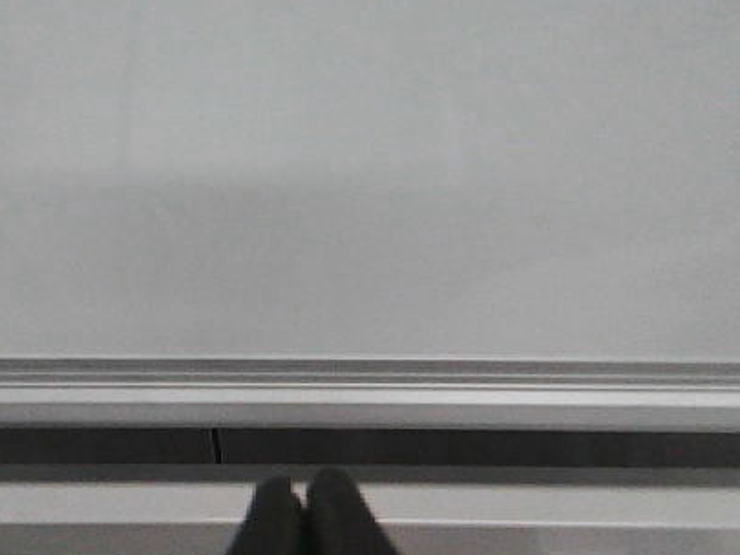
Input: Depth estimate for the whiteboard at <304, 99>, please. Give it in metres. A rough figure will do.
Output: 0.18
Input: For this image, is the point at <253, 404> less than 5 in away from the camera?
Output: No.
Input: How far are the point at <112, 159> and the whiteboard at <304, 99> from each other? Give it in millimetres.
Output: 43
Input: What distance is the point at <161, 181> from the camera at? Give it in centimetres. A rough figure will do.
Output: 19
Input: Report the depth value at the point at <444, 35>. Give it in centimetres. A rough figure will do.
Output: 18
